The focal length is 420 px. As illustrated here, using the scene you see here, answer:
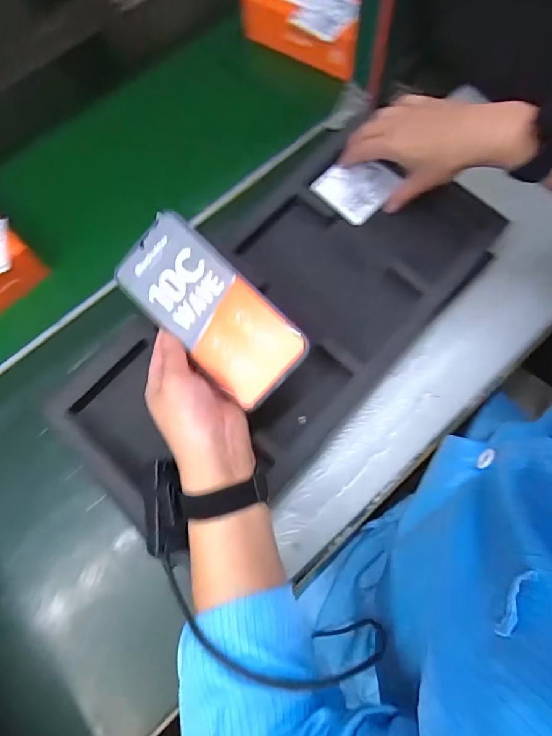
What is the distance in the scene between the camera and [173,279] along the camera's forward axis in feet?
1.187

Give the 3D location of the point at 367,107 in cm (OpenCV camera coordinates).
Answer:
(12.1, -34.6, 55.9)

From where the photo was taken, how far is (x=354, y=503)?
0.447m

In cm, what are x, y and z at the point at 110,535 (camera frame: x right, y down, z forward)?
(-17.8, 18.1, 45.4)

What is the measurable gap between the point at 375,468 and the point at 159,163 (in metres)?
0.746

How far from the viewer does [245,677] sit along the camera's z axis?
0.872 feet

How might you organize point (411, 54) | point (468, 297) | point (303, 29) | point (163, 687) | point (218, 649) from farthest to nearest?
point (411, 54) → point (303, 29) → point (468, 297) → point (163, 687) → point (218, 649)

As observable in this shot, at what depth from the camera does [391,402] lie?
474mm

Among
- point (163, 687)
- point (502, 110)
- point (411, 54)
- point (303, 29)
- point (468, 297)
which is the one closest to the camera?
point (502, 110)

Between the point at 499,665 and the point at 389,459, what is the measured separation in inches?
10.90

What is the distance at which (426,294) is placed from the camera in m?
0.436

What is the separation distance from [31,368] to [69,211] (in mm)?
540

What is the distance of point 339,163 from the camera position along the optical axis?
0.488 meters

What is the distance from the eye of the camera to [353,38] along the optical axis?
0.551m

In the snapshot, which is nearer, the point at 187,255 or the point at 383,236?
the point at 187,255

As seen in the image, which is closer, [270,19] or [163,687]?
[163,687]

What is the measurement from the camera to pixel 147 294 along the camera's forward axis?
0.363 metres

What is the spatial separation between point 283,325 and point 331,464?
17.9 cm

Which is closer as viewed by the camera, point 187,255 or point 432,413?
point 187,255

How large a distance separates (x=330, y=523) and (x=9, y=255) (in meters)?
0.468

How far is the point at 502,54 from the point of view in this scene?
76.7 cm

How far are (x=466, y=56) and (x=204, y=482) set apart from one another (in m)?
0.870

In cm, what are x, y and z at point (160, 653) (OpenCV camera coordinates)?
(-11.7, 28.9, 42.6)
